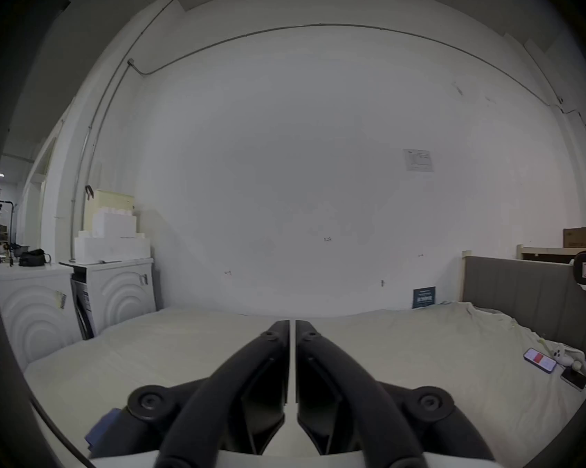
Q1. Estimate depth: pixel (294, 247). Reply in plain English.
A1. It's about 117.6 cm away.

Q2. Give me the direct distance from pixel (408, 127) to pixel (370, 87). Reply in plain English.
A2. ~42.3 cm

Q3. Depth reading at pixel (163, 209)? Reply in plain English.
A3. Somewhere near 131.8 cm.

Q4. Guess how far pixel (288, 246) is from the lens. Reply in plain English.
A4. Approximately 118.1 cm.

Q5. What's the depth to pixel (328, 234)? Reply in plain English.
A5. Around 115.5 cm.

